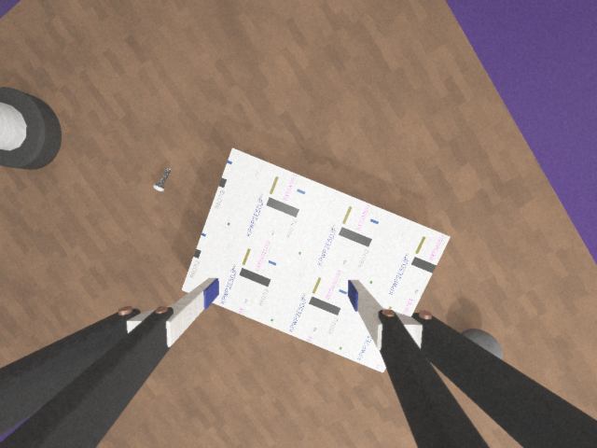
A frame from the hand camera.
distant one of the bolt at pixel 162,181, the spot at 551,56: spot at 551,56
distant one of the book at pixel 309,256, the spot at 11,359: spot at 11,359
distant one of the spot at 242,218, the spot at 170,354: spot at 170,354
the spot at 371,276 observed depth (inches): 9
